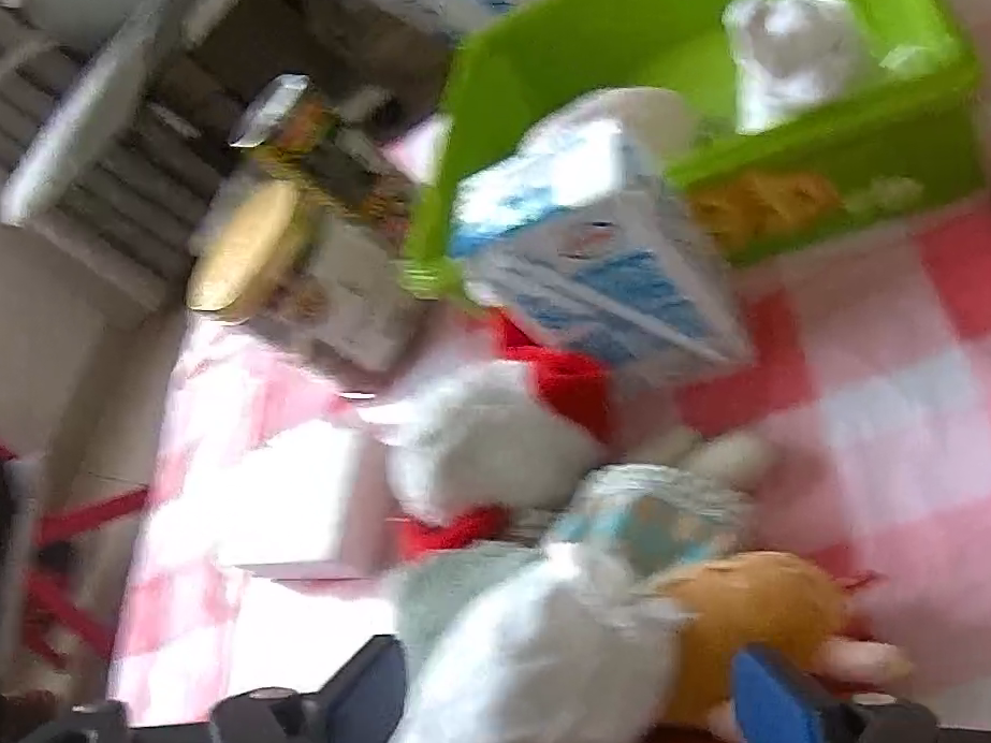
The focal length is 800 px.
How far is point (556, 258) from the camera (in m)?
0.25
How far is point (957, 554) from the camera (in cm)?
22.4
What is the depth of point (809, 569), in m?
0.20
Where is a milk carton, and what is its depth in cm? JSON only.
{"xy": [572, 235], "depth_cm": 24.3}
